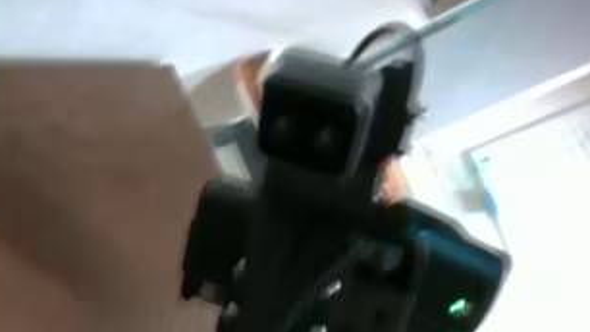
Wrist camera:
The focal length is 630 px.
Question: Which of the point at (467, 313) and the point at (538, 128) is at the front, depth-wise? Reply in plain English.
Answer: In the comparison between the point at (467, 313) and the point at (538, 128), the closer to the camera is the point at (467, 313).

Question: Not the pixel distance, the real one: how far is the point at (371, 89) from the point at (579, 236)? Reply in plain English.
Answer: Measured point to point, the point at (371, 89) and the point at (579, 236) are 223.9 centimetres apart.

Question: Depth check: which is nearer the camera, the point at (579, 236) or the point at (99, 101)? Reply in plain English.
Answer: Depth-wise, of the point at (579, 236) and the point at (99, 101), the nearer is the point at (99, 101).

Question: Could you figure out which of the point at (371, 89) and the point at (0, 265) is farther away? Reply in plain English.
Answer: Of the two, the point at (371, 89) and the point at (0, 265), the farther is the point at (0, 265).

